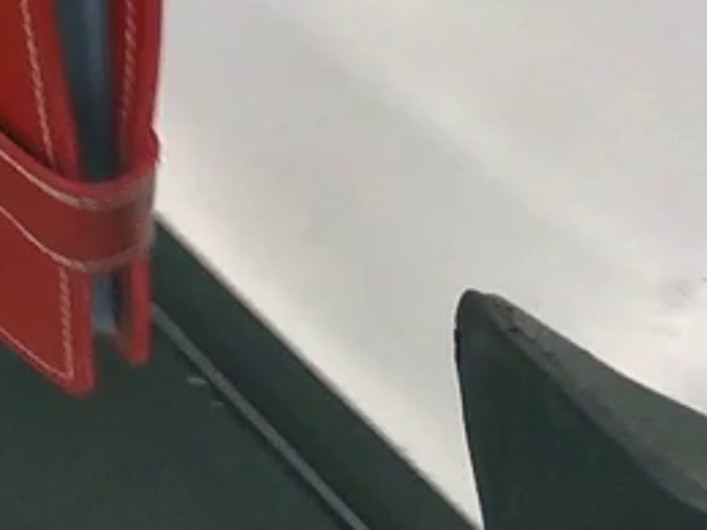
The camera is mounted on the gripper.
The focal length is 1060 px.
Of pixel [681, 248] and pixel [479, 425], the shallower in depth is pixel [479, 425].
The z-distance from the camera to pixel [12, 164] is 0.16 metres.
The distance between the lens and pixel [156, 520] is 0.46 metres.
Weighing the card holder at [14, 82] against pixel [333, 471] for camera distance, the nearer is the card holder at [14, 82].
